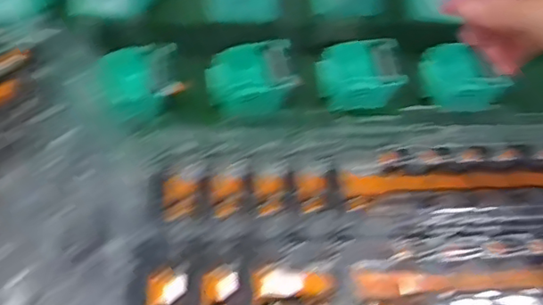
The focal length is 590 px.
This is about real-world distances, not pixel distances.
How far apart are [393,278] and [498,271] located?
75mm

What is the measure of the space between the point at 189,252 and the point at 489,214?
0.216 metres

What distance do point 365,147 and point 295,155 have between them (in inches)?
2.25

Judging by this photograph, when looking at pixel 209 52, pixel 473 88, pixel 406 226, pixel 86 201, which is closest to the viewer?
pixel 86 201

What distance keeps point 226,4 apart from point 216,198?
1.239 feet

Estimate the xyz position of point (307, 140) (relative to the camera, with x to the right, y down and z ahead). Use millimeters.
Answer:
(29, -10, 482)

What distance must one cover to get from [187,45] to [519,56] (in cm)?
48.0

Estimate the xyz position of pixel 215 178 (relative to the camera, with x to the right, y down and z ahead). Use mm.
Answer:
(-42, 20, 459)

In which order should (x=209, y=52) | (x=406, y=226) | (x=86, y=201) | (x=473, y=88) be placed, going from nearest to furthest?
(x=86, y=201) → (x=406, y=226) → (x=473, y=88) → (x=209, y=52)

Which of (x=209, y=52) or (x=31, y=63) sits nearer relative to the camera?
(x=31, y=63)

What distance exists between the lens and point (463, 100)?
2.176ft

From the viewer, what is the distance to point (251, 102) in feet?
2.071

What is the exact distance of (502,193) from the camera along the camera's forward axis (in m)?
0.436

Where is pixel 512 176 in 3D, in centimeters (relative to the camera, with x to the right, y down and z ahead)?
(19.3, 1.9, 45.9)

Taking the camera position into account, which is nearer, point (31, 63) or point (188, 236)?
point (31, 63)

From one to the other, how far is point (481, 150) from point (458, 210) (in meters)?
0.074

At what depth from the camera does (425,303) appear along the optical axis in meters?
0.397

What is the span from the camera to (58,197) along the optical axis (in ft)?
1.209

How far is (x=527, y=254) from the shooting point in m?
0.408

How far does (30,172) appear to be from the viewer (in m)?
0.360

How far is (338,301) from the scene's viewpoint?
1.283 feet

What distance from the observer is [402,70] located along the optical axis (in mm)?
670

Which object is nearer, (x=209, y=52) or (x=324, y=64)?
(x=324, y=64)
